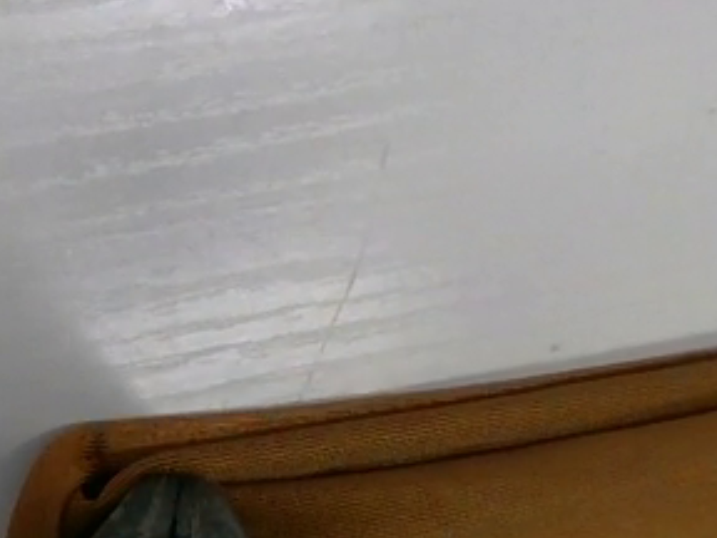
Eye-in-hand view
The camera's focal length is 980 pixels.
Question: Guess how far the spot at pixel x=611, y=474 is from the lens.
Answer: Approximately 18.2 cm

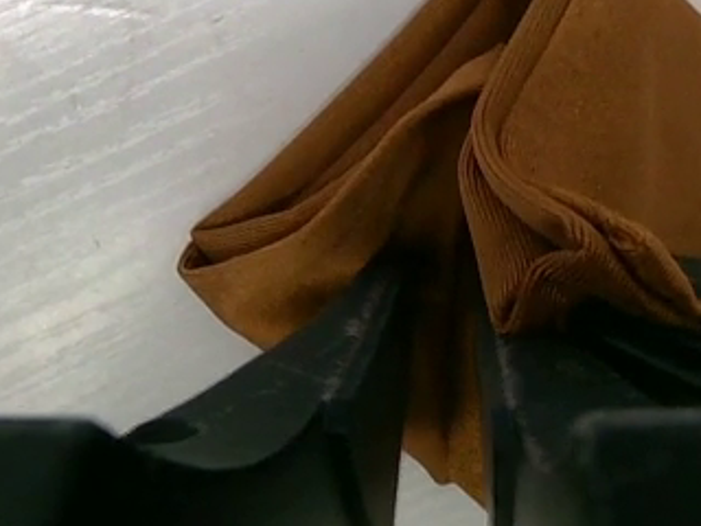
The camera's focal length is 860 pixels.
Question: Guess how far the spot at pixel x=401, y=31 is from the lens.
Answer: Approximately 13.7 cm

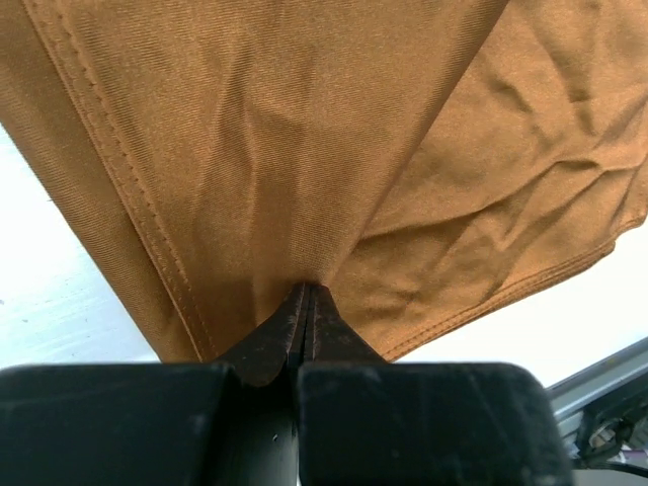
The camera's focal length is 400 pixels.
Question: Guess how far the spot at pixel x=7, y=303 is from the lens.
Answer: Approximately 12.0 cm

